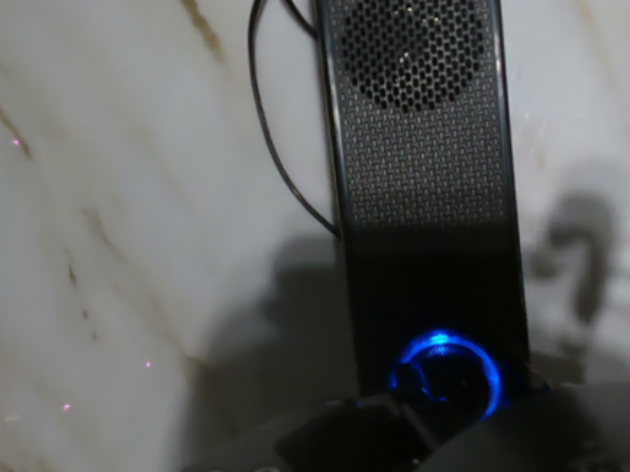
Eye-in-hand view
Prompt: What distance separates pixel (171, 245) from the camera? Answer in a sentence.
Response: Seen from the camera, pixel (171, 245) lies at a depth of 28.4 cm.

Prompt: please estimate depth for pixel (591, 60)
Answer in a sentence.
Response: From where the picture was taken, pixel (591, 60) is about 25.7 cm away.

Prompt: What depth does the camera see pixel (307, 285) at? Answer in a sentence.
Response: Pixel (307, 285) sits 27.9 cm from the camera.

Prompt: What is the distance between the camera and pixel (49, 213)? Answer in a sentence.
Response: In this image, the depth of pixel (49, 213) is roughly 28.8 cm.

